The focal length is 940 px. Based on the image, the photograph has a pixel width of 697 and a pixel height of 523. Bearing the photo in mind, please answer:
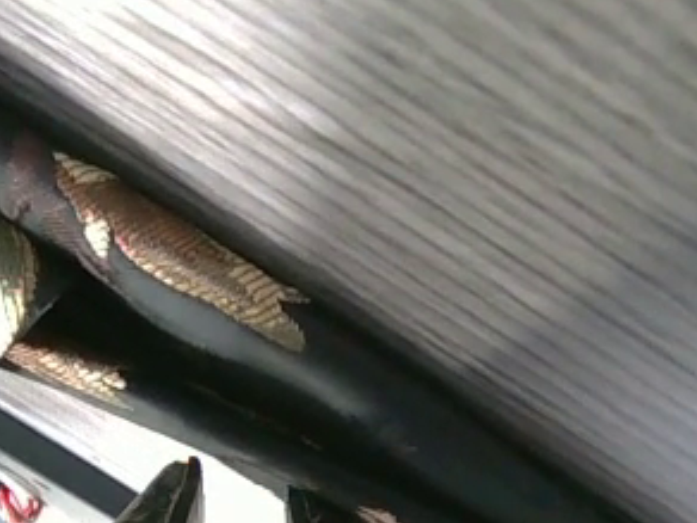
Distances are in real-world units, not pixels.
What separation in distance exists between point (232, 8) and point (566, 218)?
1.08 inches

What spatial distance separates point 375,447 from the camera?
0.099 metres

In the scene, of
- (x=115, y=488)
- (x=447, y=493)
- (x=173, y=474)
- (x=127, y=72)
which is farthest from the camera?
(x=115, y=488)

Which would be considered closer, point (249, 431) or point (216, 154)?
point (216, 154)

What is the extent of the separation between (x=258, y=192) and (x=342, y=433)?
31 millimetres

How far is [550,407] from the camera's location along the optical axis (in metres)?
0.091

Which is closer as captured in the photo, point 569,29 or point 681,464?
point 569,29

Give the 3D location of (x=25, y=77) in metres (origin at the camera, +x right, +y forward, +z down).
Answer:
(-0.030, 0.087, -0.017)

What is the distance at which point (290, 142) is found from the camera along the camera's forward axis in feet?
0.248

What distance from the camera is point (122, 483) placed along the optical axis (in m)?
0.245

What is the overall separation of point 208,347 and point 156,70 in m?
0.032

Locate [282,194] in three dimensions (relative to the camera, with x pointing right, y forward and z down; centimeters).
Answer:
(-0.6, 8.3, -0.6)

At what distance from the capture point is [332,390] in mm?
94

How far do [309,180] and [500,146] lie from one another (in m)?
0.019

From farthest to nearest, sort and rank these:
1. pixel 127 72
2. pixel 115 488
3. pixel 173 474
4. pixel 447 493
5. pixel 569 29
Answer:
pixel 115 488 → pixel 173 474 → pixel 447 493 → pixel 127 72 → pixel 569 29

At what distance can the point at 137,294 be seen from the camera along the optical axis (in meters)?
0.095

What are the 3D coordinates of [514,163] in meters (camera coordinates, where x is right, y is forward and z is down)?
(0.011, 0.066, -0.006)

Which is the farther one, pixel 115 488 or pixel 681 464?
pixel 115 488

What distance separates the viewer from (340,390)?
0.093 m

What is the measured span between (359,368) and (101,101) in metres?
0.035

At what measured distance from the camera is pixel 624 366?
0.261 ft

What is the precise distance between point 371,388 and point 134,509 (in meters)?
0.040

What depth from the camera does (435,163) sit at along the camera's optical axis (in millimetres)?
69
